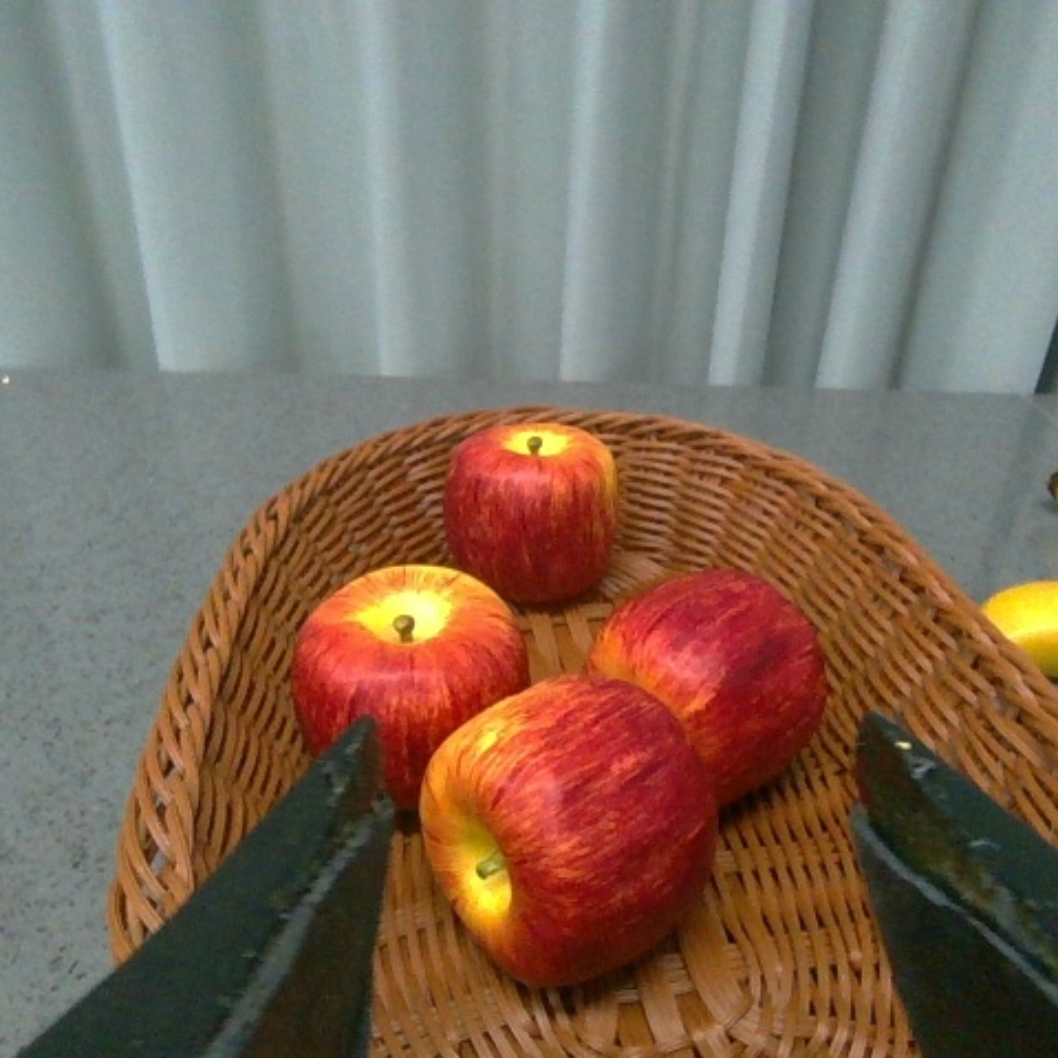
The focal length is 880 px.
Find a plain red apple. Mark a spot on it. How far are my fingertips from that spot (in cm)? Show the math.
Where the fingertips would meet: pixel (599, 727), depth: about 10.2 cm
Plain red apple: pixel (569, 814), depth: about 19.2 cm
Forward = object depth - fingertip depth = 19.2 - 10.2 = 9.0 cm
Right of the fingertips: about 0.1 cm
Down from the fingertips: about 3.8 cm
Straight-line distance = sqrt(forward^2 + right^2 + down^2) = sqrt(9.0^2 + 0.1^2 + 3.8^2) = 9.8 cm
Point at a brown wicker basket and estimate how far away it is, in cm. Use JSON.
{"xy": [774, 970], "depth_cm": 22.6}
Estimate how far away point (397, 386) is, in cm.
62.6
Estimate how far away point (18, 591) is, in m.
0.391
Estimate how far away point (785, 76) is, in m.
0.536
